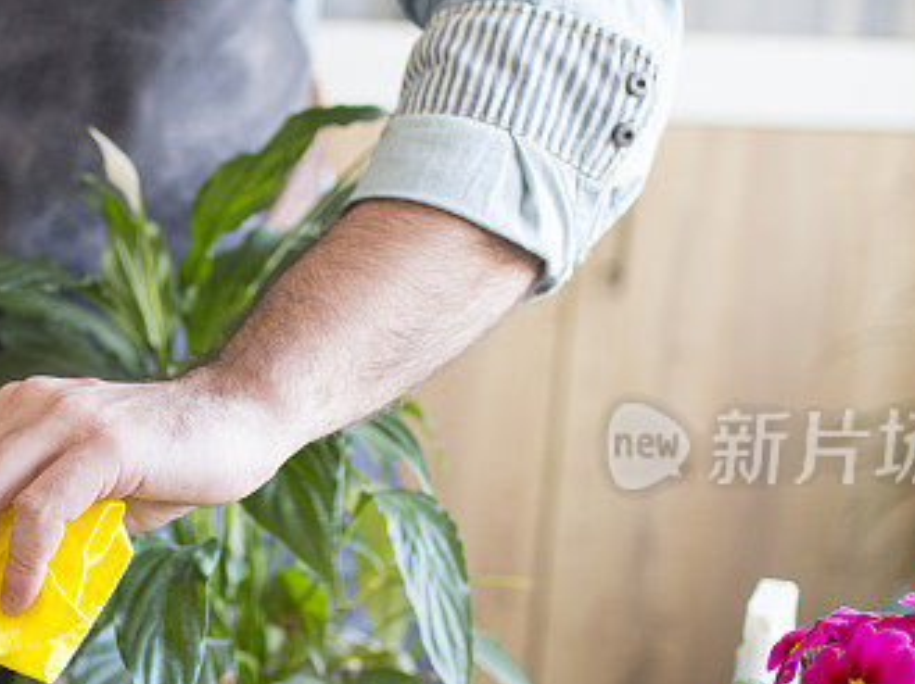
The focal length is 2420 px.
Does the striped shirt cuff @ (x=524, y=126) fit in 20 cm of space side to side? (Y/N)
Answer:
Y
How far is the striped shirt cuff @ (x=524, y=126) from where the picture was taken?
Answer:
137 cm
